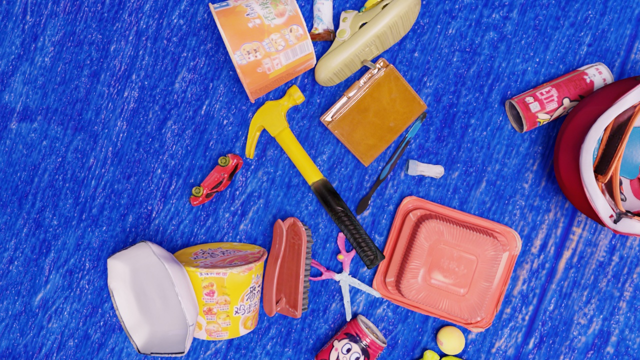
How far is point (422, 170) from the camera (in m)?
0.680
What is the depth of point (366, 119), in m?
0.665
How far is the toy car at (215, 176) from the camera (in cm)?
71.7
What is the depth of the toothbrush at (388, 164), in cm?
70.5
